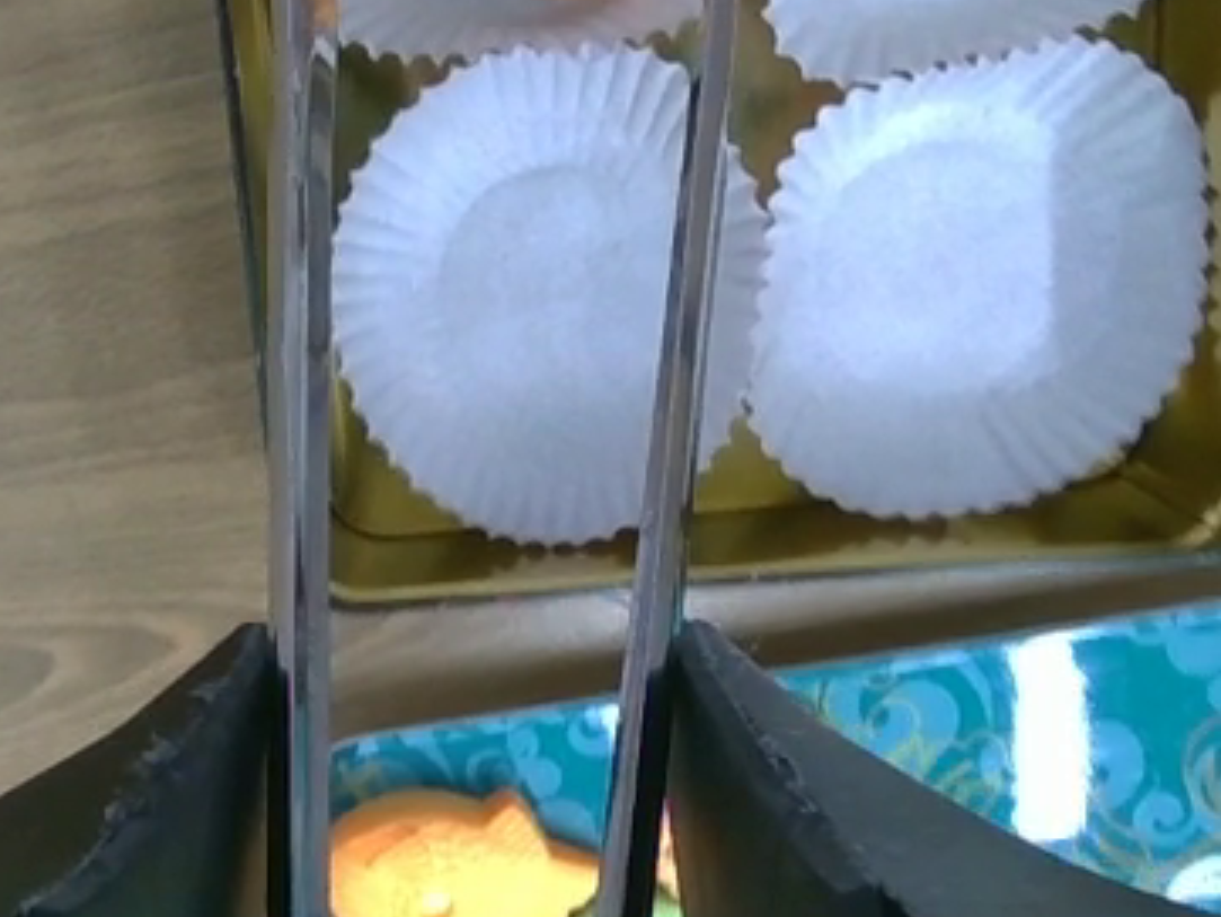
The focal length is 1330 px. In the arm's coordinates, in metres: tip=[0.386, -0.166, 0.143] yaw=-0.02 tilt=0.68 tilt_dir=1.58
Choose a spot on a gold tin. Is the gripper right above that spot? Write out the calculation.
Gold tin: at (1215, 32)
Where the gripper would land: (492, 481)
Offset right in the image ≈ 0.122 m
Offset up in the image ≈ 0.077 m
Image right, in the arm's axes = (cos(yaw), sin(yaw)) = (cos(-0.02), sin(-0.02)) = (1.000, -0.020)
Image up, in the arm's axes = (-sin(yaw), cos(yaw)) = (0.020, 1.000)
Move = offset right × image right + offset up × image up = 0.122 × (1.000, -0.020) + 0.077 × (0.020, 1.000) = (0.124, 0.075) m
Target = tip + move = (0.386, -0.166) + (0.124, 0.075) = (0.510, -0.091) m
Distance to move = √(0.124² + 0.075²) = 0.145 m
Lined up (within 0.02 m)? 0.145 ≥ 0.02, so no
